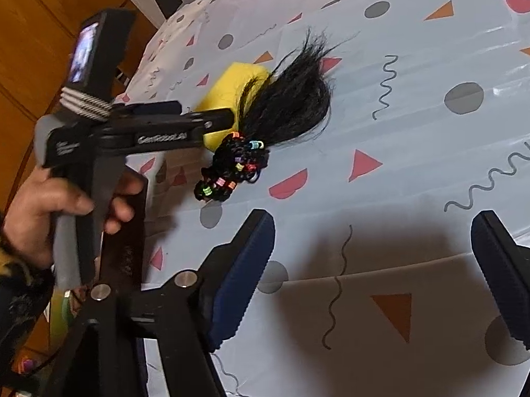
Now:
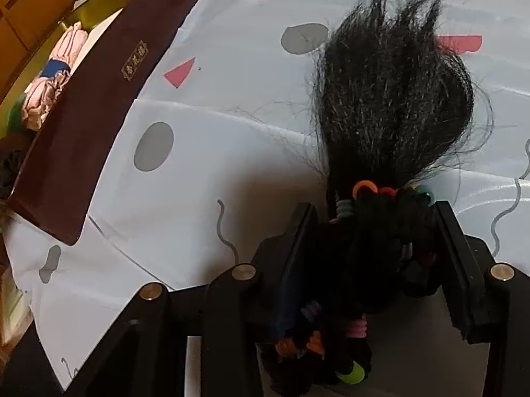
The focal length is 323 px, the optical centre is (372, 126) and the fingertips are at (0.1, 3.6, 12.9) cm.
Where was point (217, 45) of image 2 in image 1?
[170, 232]
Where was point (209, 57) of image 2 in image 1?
[168, 242]
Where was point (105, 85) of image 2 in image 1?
[117, 280]
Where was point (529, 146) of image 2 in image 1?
[343, 249]
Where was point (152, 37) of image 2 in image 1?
[130, 238]
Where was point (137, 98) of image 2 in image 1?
[141, 283]
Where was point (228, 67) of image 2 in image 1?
[180, 248]
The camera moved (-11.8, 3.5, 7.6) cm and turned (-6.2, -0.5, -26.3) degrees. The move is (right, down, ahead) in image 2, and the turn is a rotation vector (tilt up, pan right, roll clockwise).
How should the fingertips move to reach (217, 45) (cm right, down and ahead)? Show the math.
Same point in image 1: (170, 232)
Lens distortion: too large to triangulate
Depth ≈ 20.5 cm
Right of the camera ≈ -11.0 cm
Down from the camera ≈ -5.8 cm
From the fingertips = (right, down, depth) − fingertips = (-11.0, -5.8, 20.5) − (0.1, 3.6, 12.9) = (-11.1, -9.4, 7.6) cm
Is that point where the fingertips would close? no
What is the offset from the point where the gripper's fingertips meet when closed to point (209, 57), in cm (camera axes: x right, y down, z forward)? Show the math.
Same point in image 1: (168, 242)
Lens distortion: too large to triangulate
Depth ≈ 19.8 cm
Right of the camera ≈ -11.2 cm
Down from the camera ≈ -4.8 cm
From the fingertips = (right, down, depth) − fingertips = (-11.2, -4.8, 19.8) − (0.1, 3.6, 12.9) = (-11.3, -8.4, 6.9) cm
Is that point where the fingertips would close? no
